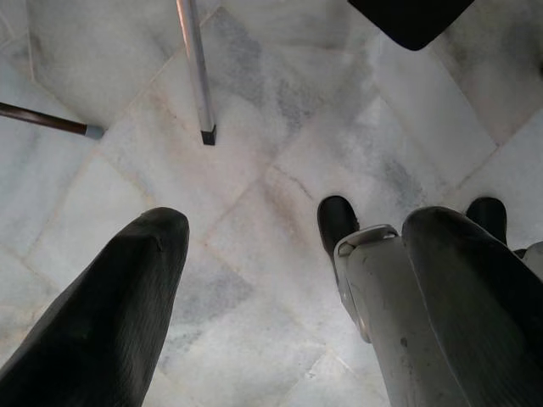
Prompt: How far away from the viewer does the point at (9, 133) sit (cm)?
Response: Close to 65.1 centimetres.

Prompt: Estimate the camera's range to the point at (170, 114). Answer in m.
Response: About 0.638 metres from the camera.

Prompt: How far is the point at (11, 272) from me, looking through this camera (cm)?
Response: 67.1 centimetres.

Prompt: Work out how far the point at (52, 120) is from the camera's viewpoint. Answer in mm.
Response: Estimated at 580 millimetres.

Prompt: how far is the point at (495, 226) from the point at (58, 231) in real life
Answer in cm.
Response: Approximately 80.9 centimetres.

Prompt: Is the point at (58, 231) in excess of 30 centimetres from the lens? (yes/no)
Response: Yes.

